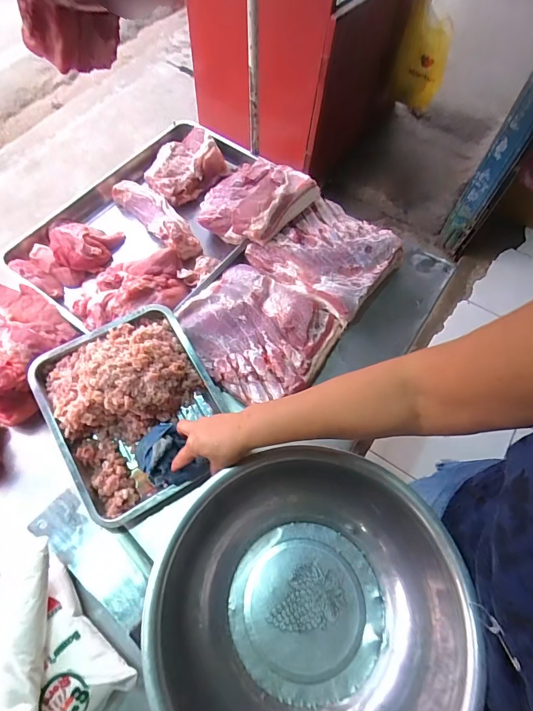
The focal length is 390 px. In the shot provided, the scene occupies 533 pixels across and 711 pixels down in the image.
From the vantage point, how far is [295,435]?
18.45 inches

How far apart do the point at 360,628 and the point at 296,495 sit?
0.19 metres

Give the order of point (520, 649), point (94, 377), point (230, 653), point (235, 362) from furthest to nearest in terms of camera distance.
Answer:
point (235, 362), point (94, 377), point (230, 653), point (520, 649)

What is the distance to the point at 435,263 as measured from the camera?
85.7cm

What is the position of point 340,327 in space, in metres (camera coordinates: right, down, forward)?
(0.145, -0.055, 0.749)

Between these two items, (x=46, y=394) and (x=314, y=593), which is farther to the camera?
(x=46, y=394)

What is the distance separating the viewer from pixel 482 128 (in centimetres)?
210.6

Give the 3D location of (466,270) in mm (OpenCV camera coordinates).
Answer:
(881, -374, 1691)

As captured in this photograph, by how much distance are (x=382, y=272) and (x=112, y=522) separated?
2.158ft

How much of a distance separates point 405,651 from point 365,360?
0.44 m

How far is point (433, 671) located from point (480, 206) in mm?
1574

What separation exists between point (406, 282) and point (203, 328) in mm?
434

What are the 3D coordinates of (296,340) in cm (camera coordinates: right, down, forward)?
(5.6, -2.8, 71.0)

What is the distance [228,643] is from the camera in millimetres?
524

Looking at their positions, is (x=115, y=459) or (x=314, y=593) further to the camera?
(x=115, y=459)

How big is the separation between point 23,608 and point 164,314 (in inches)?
18.08

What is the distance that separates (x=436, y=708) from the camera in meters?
0.43

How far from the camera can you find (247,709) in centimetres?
46.9

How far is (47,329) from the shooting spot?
701mm

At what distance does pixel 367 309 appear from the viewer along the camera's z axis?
776 mm

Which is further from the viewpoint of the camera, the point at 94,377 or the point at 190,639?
the point at 94,377

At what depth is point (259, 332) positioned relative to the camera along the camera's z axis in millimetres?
716

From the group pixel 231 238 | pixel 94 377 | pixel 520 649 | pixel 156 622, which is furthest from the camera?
pixel 231 238
